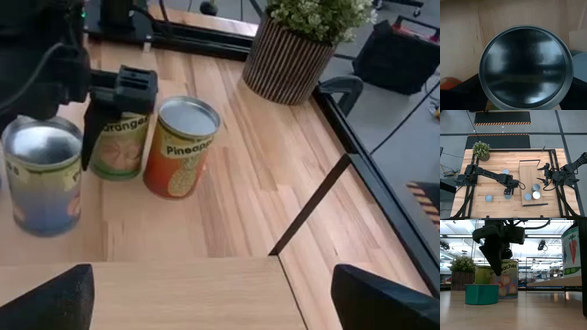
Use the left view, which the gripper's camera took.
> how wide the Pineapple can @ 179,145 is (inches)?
2.4
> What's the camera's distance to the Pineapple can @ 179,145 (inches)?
15.8
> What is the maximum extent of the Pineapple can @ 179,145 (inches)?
4.7
